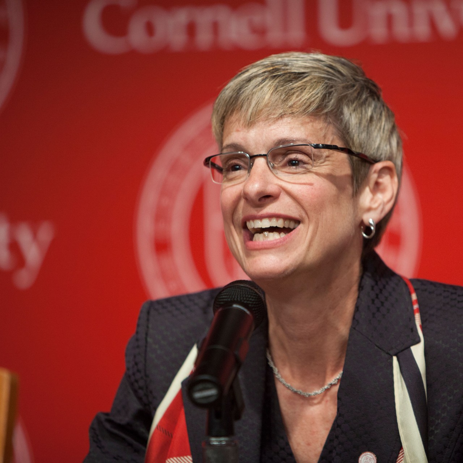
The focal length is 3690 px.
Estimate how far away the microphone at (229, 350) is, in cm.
335.9
